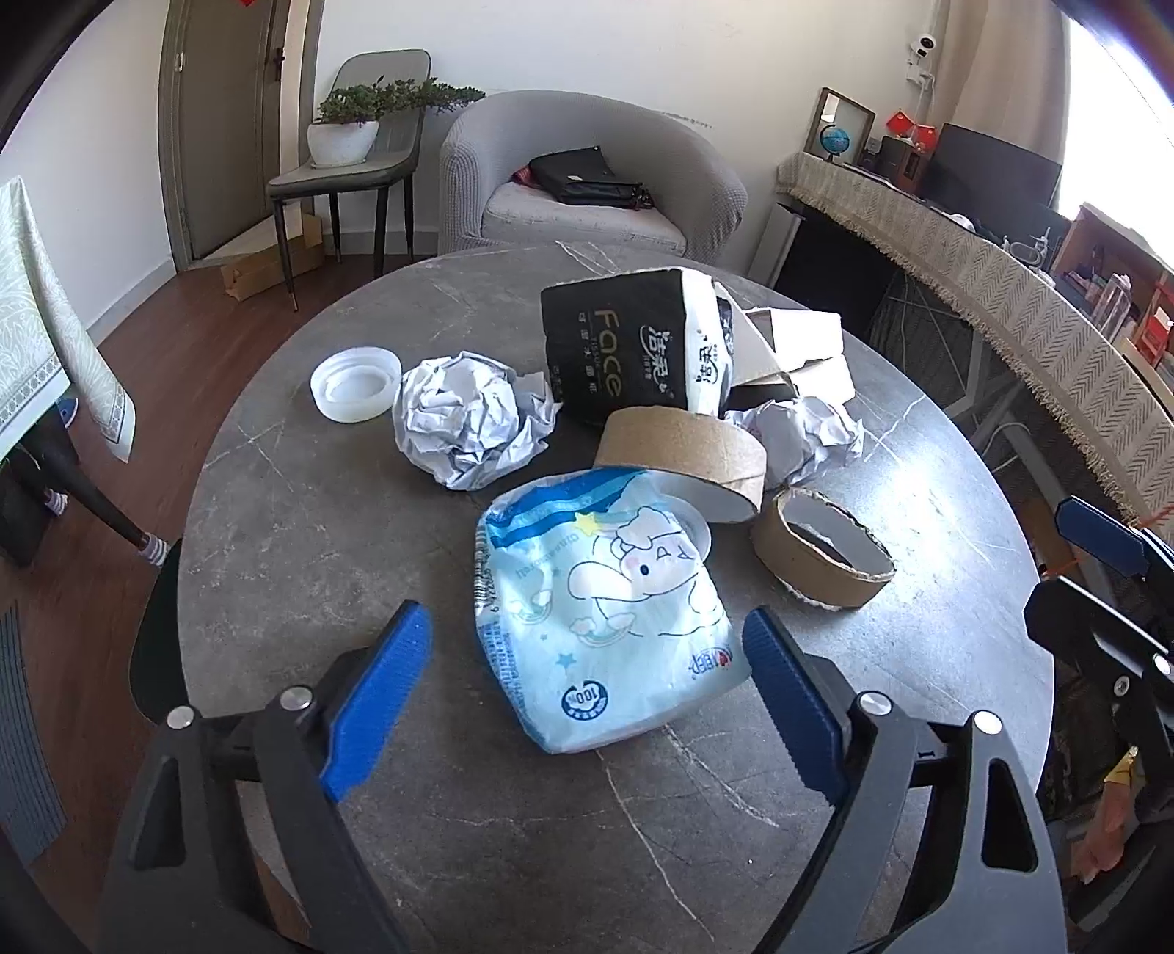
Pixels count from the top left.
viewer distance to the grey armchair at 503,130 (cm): 90
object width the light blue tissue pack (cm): 6
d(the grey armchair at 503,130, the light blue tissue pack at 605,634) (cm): 127
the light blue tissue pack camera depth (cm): 11
